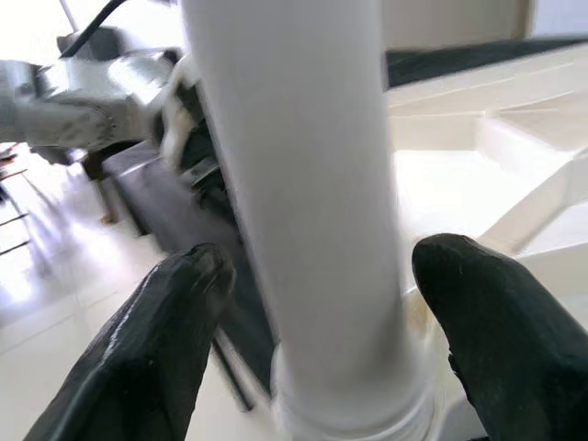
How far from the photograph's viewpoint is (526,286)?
2.62 inches

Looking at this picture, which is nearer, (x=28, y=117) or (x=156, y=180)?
(x=28, y=117)

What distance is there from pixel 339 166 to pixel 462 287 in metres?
0.036

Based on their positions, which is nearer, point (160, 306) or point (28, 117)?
point (160, 306)

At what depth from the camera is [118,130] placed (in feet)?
0.890

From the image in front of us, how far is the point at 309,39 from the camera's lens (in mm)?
65

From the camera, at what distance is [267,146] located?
0.074 m

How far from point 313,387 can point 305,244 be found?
41 mm

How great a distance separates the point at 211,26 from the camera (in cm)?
6.7

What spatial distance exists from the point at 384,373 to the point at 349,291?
26 mm

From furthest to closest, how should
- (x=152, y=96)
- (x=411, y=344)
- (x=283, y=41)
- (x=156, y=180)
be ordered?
1. (x=156, y=180)
2. (x=152, y=96)
3. (x=411, y=344)
4. (x=283, y=41)

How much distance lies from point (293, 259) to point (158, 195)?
309 mm

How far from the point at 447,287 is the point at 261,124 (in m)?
0.054

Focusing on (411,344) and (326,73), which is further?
(411,344)

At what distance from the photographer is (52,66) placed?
251 mm

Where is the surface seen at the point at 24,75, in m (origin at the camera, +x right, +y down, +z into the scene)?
(-0.178, -0.092, 0.245)

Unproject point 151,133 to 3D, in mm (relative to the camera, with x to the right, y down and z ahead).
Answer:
(-101, -57, 262)

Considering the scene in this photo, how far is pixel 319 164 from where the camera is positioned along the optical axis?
0.242ft

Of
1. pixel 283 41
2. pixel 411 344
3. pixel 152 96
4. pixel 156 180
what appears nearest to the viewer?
pixel 283 41

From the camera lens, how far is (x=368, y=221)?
83mm

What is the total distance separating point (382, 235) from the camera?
0.282 feet

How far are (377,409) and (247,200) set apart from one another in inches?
2.47

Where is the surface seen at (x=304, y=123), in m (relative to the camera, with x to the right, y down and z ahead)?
(0.002, -0.017, 0.071)
